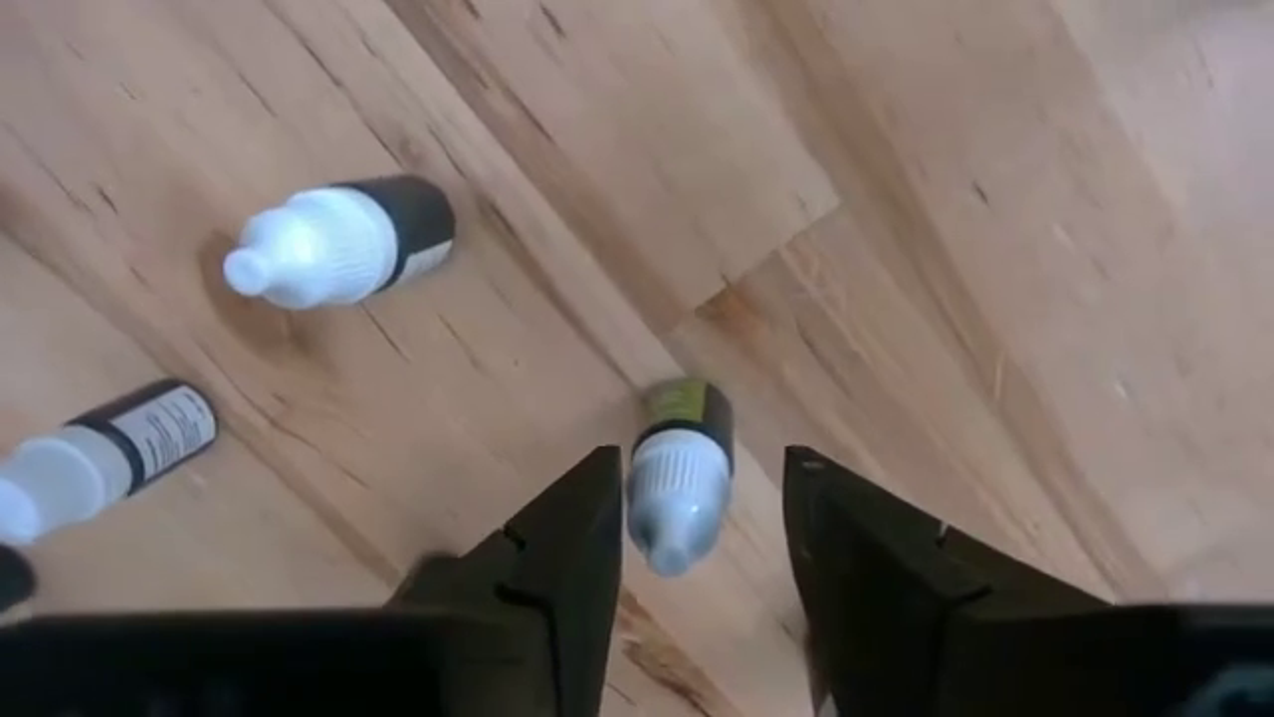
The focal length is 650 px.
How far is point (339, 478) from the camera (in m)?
0.15
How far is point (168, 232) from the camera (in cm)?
13.5
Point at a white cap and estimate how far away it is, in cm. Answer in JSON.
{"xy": [679, 480], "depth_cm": 10.0}
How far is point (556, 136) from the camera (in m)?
0.12
